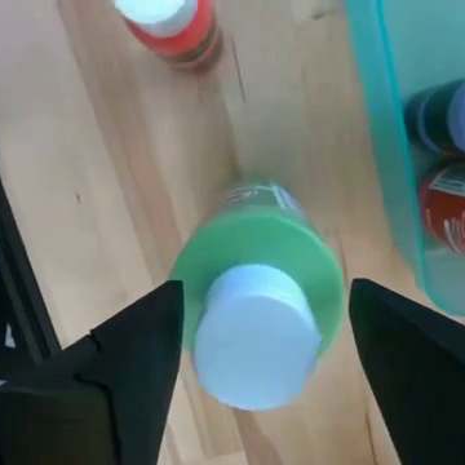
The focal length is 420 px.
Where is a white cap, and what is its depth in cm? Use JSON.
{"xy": [257, 342], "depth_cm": 8.7}
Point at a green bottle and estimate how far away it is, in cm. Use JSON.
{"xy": [257, 270], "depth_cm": 9.9}
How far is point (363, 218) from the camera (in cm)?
24.4
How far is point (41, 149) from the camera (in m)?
0.245
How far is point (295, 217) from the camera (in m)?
0.114
